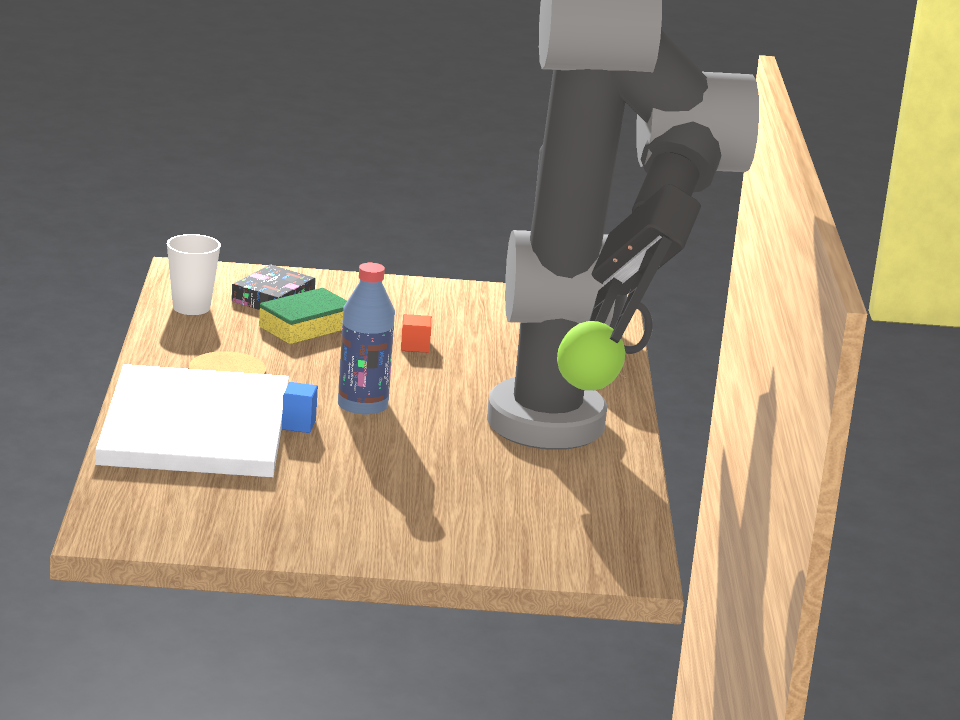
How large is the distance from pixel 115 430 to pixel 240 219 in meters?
2.643

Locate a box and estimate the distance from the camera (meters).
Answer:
(193,421), 2.789 meters

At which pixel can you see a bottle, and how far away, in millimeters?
(366,344), 2852 millimeters

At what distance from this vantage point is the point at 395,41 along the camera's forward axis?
6684 millimetres

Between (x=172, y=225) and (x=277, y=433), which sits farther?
(x=172, y=225)

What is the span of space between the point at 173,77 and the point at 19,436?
2115 millimetres

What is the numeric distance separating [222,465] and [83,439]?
1.661 metres

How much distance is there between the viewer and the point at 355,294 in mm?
2849

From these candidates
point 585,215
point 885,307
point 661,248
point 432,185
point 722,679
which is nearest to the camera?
point 661,248

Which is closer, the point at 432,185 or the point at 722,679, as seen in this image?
the point at 722,679

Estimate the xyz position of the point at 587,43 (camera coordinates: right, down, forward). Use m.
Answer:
(0.113, -0.334, 2.548)

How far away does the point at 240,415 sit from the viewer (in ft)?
9.231

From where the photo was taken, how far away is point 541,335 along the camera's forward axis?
110.82 inches

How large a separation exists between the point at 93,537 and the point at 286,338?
1.848 ft

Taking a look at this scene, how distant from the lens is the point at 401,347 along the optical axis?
3063 mm

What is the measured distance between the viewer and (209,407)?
2.826 metres

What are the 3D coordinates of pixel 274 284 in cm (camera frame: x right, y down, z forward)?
(-26.9, -9.9, 316.6)

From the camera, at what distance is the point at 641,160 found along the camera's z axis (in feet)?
8.704

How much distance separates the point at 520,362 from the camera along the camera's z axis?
2852 millimetres
